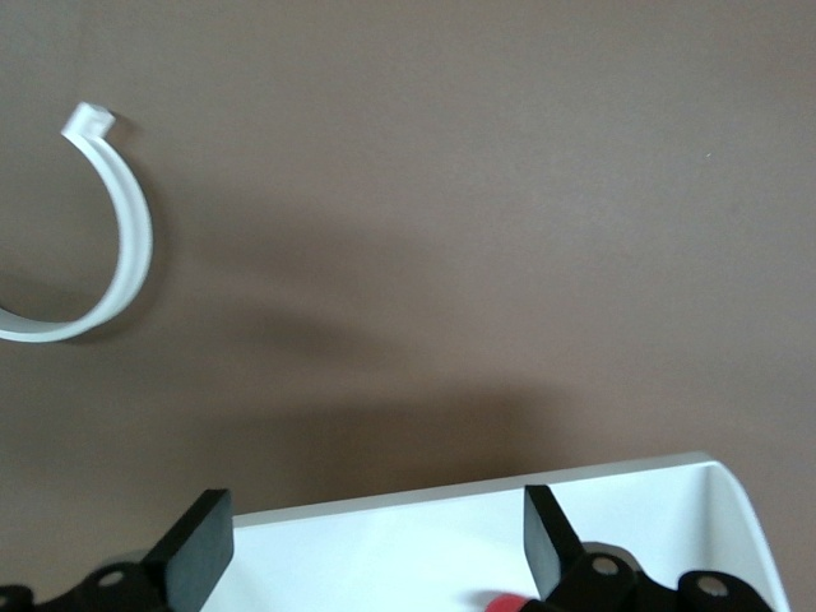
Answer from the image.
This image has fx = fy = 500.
tcp to the white curved strip at (89, 124) along the approach axis, how far
Tell me briefly.
Around 0.167 m forward.
How far must I translate sideways so my jaws align with the white curved strip at (89, 124)? Tell me briefly.
From here, 0.198 m to the left.
Up or down relative to the camera picture to get the arm pointing at the white curved strip at (89, 124)? Answer in a sentence.
Go up.
